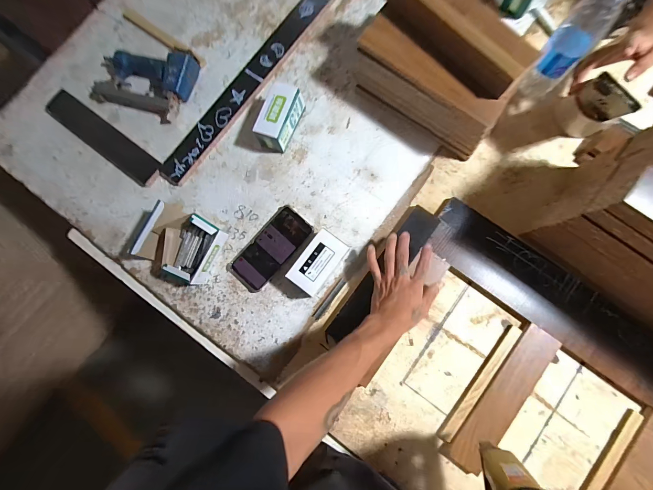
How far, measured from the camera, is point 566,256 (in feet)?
1.766

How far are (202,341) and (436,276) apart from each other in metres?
0.465

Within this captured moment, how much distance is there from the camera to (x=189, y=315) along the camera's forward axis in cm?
56.8

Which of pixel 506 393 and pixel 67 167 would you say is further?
pixel 67 167

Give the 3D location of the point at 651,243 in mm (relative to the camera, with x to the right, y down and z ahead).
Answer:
(415, -2, 378)

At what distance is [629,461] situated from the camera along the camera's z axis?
0.497m

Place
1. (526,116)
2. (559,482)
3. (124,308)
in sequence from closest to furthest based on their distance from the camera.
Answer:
(559,482) → (526,116) → (124,308)

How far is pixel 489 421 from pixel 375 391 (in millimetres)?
194

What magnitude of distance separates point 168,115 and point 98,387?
1266mm

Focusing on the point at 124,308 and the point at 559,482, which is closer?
the point at 559,482

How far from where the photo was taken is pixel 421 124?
0.585m

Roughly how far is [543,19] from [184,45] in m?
0.756

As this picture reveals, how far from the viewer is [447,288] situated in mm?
555

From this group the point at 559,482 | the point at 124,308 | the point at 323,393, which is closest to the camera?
the point at 323,393

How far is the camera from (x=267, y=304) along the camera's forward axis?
0.561 m

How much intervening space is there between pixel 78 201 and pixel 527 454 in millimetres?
971

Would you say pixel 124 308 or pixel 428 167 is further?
pixel 124 308

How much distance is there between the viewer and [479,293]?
551 mm

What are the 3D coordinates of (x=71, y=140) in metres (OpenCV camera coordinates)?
(-0.561, -0.229, 0.650)

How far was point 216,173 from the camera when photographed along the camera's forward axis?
61.0 cm

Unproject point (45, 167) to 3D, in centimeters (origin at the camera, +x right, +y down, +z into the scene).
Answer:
(-59.8, -16.5, 63.1)

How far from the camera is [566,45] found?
1.699 feet

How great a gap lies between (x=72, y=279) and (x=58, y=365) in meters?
0.339
